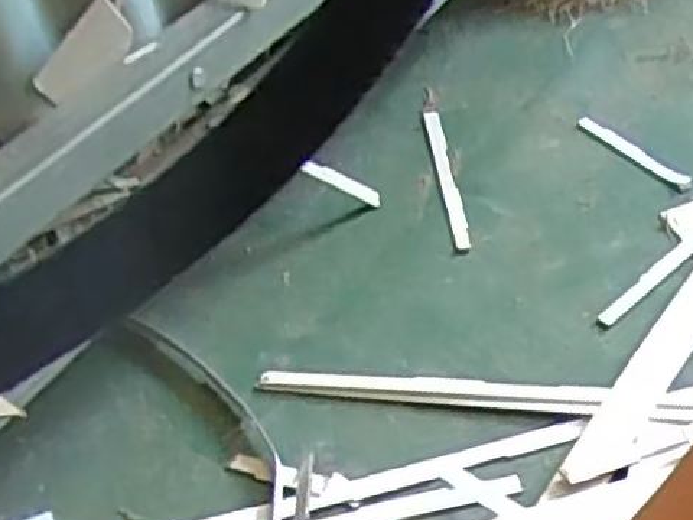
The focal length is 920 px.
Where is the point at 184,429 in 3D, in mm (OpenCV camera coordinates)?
(-99, 106, 593)

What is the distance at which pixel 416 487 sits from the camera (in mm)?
538

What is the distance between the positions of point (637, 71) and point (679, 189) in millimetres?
164

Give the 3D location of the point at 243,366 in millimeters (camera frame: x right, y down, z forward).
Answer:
(-66, 70, 623)

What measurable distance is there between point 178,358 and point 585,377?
0.270 m

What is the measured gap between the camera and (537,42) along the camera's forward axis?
32.99 inches

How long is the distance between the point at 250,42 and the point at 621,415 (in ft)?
1.002

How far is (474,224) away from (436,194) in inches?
1.86

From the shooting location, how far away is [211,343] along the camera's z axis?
2.106 feet

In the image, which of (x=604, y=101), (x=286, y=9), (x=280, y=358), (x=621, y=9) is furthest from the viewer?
(x=621, y=9)

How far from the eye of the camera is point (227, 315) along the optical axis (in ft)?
2.161

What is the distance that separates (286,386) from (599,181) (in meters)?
0.291

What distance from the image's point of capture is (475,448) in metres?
0.546

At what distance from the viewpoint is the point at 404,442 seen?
562mm

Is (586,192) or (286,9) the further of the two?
(586,192)

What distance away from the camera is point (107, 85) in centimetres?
49.4

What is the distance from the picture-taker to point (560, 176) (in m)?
0.713

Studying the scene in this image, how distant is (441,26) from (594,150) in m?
0.196

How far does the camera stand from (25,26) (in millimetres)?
461

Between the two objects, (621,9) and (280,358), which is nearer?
(280,358)

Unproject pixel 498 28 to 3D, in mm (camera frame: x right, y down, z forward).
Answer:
(142, -216, 852)

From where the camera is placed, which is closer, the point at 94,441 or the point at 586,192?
the point at 94,441

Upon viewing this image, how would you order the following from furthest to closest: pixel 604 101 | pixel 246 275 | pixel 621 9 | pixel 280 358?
pixel 621 9 → pixel 604 101 → pixel 246 275 → pixel 280 358
